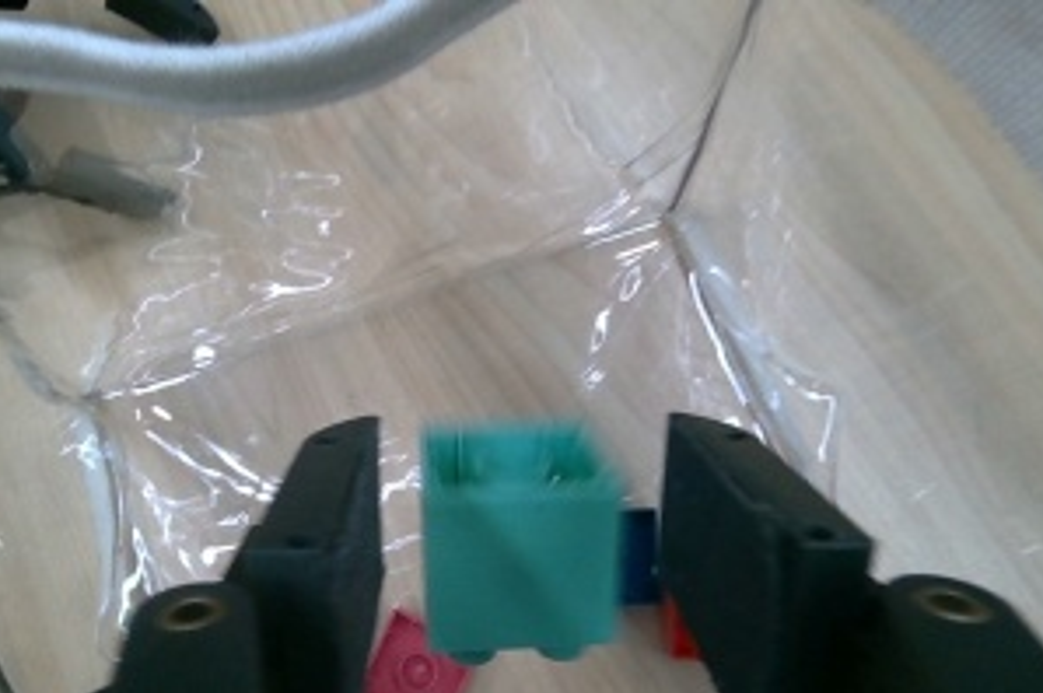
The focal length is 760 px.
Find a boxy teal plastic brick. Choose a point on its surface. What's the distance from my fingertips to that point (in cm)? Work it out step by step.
Where the fingertips would meet: at (517, 465), depth ≈ 11.2 cm
Boxy teal plastic brick: at (523, 526), depth ≈ 9.2 cm
Ahead = object depth - fingertip depth = 9.2 - 11.2 = -2.0 cm
Right of the fingertips ≈ -0.1 cm
Down from the fingertips ≈ 0.6 cm
Distance = √(ahead² + right² + down²) = √((-2.0)² + (-0.1)² + 0.6²) = 2.1 cm
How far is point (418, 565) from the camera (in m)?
0.268
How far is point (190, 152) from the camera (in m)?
0.311
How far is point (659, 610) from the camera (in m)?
0.261
